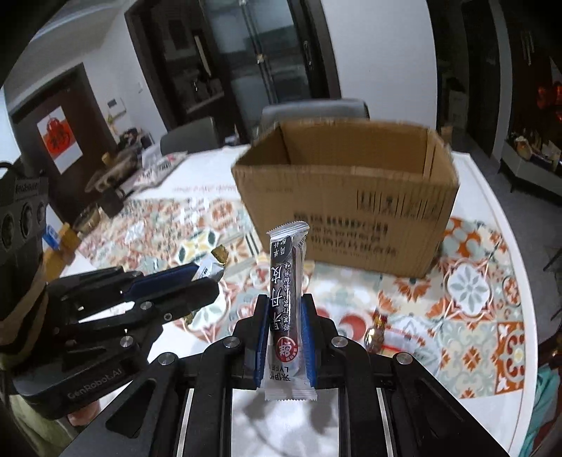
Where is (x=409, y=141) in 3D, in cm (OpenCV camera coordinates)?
(17.3, -14.0, 24.1)

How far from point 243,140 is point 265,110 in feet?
3.725

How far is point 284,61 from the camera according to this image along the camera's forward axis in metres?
1.051

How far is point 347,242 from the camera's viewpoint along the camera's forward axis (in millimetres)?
239

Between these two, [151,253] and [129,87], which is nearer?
[151,253]

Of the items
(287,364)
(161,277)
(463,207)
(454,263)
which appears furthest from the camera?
(463,207)

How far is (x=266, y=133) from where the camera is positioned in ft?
0.928

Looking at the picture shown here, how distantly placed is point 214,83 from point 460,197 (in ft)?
11.660

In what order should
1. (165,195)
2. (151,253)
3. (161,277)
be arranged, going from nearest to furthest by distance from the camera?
(161,277)
(151,253)
(165,195)

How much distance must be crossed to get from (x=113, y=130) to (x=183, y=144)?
1.637 m

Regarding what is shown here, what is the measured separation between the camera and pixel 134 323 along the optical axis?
0.078 m

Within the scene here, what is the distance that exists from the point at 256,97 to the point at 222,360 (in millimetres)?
1692

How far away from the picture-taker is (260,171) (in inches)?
8.18

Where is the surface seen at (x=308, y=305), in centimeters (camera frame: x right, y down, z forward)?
(1.2, 3.2, 10.5)

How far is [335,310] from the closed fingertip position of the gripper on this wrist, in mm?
141

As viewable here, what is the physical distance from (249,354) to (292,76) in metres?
1.551

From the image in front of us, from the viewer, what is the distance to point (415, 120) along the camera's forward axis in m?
0.971

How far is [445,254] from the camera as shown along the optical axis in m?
0.254

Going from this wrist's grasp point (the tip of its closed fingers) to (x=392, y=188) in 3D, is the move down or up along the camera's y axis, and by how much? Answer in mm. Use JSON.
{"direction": "up", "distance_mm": 82}

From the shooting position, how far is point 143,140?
1.671m

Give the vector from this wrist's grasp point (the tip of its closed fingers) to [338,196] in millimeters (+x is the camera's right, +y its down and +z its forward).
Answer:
(49, -79, 65)

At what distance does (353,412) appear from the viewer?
0.045 metres

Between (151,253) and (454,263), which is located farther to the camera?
(151,253)

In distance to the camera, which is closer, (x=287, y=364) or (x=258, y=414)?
(x=287, y=364)

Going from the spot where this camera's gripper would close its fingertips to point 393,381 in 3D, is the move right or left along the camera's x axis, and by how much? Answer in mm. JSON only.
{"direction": "right", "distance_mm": 37}

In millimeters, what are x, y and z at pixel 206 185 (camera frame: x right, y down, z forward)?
(-212, -155, 551)

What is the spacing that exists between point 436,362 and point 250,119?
1781 mm
